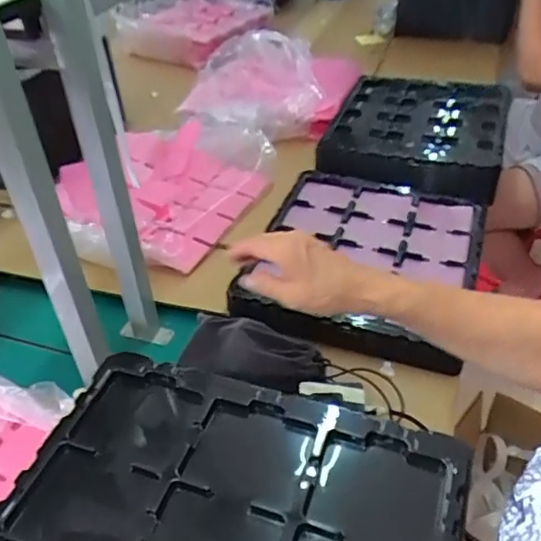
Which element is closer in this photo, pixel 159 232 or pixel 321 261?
pixel 321 261

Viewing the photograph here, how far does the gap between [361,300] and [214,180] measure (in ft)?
2.007

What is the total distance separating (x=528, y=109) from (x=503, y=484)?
947 mm

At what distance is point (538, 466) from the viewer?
30.7cm

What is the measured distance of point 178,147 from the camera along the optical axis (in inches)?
43.79

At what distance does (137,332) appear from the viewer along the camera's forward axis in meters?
0.832

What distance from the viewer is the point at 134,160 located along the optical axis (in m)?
1.083

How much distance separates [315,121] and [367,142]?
0.139 meters

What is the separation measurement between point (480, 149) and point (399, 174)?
0.147 m

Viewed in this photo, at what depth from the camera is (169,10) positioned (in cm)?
155.5

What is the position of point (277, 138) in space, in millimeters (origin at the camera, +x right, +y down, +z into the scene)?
(15, -270, 1155)

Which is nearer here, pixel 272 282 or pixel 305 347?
pixel 272 282

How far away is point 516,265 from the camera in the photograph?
1.494m

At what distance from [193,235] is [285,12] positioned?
102.6 cm

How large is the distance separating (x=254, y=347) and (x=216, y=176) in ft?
1.443

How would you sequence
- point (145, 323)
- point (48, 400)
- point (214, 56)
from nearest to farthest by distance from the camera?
point (48, 400) < point (145, 323) < point (214, 56)

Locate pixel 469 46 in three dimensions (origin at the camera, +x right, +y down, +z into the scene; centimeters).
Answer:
(50.7, -56.9, 143.9)

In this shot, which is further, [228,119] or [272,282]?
[228,119]

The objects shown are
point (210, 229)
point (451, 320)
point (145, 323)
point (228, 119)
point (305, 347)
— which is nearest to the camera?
point (451, 320)

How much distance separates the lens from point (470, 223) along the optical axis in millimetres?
897

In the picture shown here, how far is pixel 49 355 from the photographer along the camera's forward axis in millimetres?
800

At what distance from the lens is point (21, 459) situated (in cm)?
63.1

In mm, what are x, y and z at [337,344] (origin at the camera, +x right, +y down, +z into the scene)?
(90, 100, 760)
